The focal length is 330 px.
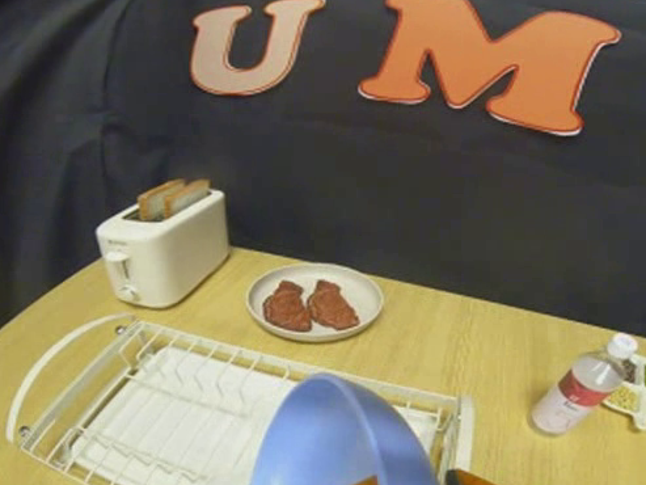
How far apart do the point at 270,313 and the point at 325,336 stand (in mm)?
101

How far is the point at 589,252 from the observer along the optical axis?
506 millimetres

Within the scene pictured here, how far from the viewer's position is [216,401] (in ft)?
1.244

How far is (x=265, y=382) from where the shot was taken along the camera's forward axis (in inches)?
15.54

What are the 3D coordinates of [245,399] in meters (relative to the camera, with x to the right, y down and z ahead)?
(-0.102, 0.179, 0.376)

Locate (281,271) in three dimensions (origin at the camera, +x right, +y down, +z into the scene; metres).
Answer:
(-0.072, 0.048, 0.590)

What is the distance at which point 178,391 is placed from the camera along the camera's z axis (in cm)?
40.3

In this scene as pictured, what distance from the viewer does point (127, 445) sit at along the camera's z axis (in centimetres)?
33.8

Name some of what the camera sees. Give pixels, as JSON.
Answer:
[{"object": "water bottle", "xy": [579, 384]}, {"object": "white wire dish rack", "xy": [138, 418]}, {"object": "white toaster", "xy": [164, 248]}, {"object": "wooden table", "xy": [465, 346]}, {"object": "light blue plate", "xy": [333, 459]}]

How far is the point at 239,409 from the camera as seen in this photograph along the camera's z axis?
36.4 cm

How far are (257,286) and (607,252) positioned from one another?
63.7cm

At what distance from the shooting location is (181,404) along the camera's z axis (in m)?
0.385

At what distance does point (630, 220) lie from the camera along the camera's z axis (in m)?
0.457
